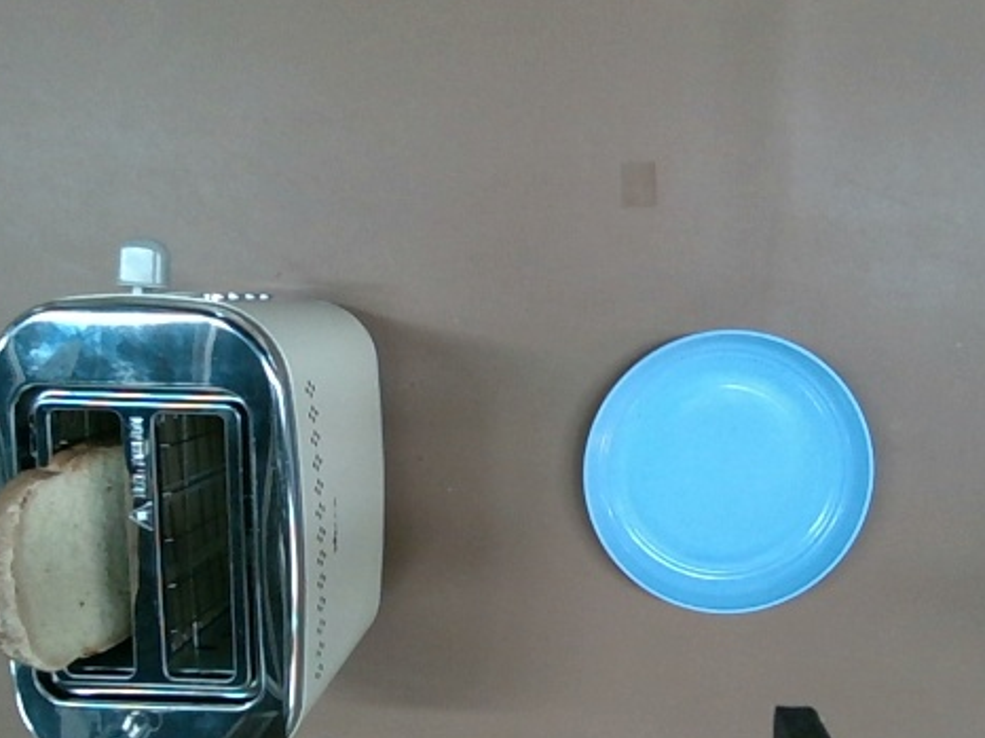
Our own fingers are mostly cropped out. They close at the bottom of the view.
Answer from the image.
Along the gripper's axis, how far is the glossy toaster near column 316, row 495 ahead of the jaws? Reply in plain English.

The gripper's remaining advance to be level with the glossy toaster near column 316, row 495 is 27.1 centimeters.

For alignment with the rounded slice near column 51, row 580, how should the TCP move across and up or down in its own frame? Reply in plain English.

The in-plane displacement from the gripper axis to the rounded slice near column 51, row 580 amounts to 24.3 centimeters left and 3.3 centimeters down.

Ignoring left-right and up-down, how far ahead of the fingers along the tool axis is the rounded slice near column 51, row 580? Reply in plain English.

Depth-wise, along the approach, the rounded slice near column 51, row 580 lies in front of the fingers by 21.6 centimeters.

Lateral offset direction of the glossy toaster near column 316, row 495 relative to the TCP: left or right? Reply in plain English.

Relative to the end effector, the glossy toaster near column 316, row 495 falls on the left.

